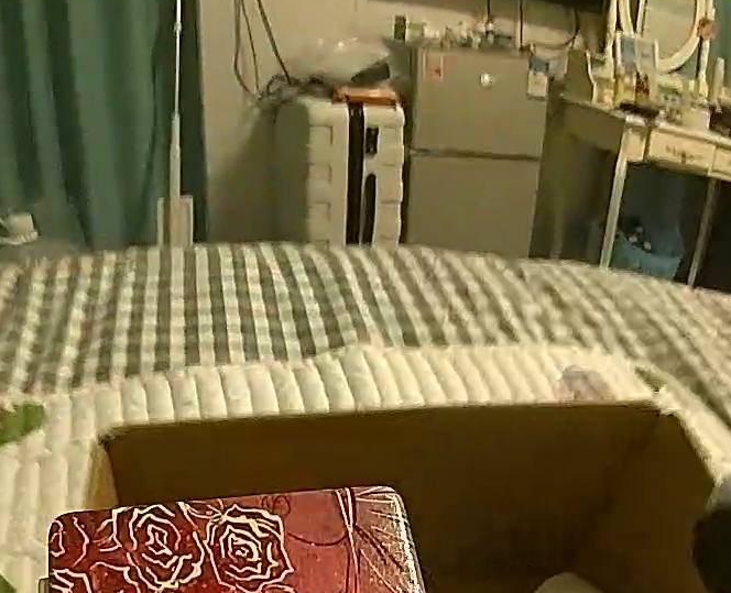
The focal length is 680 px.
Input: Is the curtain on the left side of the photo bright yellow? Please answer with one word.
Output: No
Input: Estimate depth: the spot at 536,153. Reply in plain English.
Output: About 76.5 inches from the camera.
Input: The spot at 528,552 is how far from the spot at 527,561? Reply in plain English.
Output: 0.3 inches or so.
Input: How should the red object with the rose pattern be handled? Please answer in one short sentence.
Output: It should be gripped gently by its opposite sides so that the patterned surface is not scratched.
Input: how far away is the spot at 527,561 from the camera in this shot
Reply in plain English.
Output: It's 11.4 inches away.
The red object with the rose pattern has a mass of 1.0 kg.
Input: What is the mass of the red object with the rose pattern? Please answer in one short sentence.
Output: The red object with the rose pattern has a mass of 1.0 kg.
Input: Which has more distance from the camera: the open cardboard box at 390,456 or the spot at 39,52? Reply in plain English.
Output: the spot at 39,52
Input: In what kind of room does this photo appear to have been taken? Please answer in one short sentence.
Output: The photo appears to have been taken in a bedroom.
